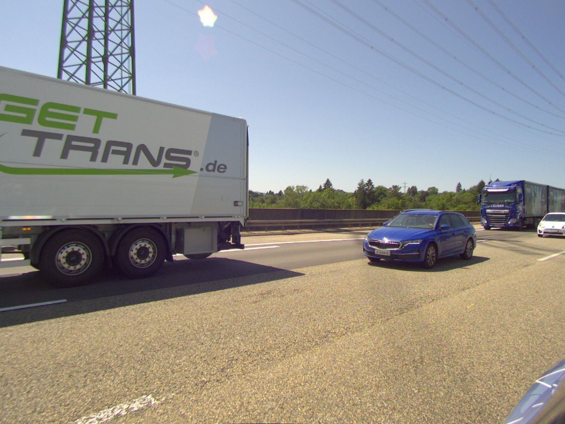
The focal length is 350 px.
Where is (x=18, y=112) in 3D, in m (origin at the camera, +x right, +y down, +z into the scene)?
(-4.38, -1.59, 5.59)

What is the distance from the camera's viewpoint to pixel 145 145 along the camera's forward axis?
7067mm

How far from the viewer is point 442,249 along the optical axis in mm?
9352

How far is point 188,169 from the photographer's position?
25.5ft

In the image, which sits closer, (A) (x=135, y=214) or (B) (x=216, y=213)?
(A) (x=135, y=214)

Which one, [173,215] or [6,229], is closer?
[6,229]

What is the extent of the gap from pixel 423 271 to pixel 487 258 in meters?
3.98

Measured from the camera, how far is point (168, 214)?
7.47 m

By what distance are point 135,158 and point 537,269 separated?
995cm

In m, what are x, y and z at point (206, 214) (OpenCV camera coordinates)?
(-1.78, 0.06, 8.13)

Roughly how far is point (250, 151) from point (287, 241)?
7.55 meters

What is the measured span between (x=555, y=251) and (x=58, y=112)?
16303 millimetres

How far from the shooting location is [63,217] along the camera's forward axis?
6068 mm

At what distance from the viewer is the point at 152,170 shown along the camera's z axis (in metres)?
7.18

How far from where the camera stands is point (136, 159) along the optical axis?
695cm

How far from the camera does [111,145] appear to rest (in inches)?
261

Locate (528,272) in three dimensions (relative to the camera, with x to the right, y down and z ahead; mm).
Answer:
(5930, 1395, 8775)

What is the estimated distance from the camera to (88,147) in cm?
633

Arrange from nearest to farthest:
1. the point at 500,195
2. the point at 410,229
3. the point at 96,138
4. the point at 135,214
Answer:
the point at 96,138 < the point at 135,214 < the point at 410,229 < the point at 500,195

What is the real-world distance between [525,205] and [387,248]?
2552cm

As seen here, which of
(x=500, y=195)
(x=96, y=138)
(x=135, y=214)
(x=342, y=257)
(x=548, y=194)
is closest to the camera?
(x=96, y=138)

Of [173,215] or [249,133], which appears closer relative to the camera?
[173,215]

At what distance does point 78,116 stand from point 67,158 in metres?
0.79
